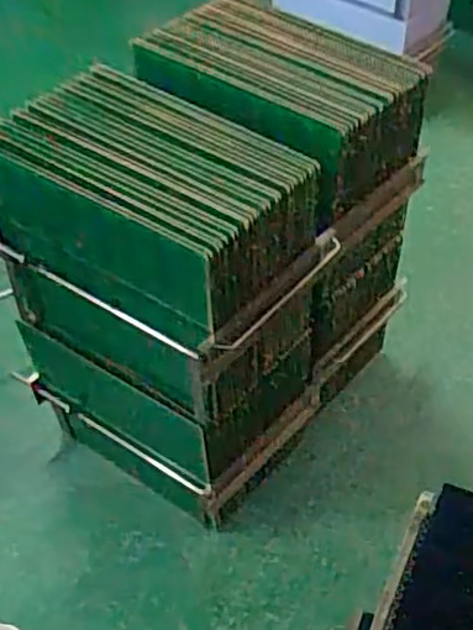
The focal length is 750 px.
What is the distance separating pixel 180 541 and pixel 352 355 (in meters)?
0.657

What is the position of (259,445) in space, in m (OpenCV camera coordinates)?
(0.053, 0.304, 1.750)

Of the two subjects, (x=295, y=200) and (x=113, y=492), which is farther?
(x=113, y=492)

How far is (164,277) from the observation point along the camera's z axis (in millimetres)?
1392

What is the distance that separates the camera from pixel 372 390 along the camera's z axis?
2133mm

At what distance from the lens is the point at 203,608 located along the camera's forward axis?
1.648m

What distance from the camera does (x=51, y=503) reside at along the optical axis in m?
1.855

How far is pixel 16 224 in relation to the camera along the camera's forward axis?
4.956 ft

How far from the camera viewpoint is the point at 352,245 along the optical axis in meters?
1.727

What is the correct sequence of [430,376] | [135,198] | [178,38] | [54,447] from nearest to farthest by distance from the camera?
1. [135,198]
2. [178,38]
3. [54,447]
4. [430,376]

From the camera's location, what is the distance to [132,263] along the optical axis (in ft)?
4.615

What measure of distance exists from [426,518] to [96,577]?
3.237ft

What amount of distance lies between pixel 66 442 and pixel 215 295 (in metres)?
0.823

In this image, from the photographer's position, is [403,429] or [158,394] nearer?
[158,394]

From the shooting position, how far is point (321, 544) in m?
1.789

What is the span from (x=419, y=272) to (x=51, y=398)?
1298mm

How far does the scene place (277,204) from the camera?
54.68 inches

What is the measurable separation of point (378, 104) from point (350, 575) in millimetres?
1035

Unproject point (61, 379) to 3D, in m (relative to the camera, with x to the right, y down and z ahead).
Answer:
(-0.425, 0.165, 1.895)

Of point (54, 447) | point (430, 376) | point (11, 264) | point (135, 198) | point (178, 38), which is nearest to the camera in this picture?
point (135, 198)

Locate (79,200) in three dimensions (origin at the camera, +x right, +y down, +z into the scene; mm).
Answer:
(-259, -180, 1380)

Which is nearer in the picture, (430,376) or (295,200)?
(295,200)

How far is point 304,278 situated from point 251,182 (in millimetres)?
198
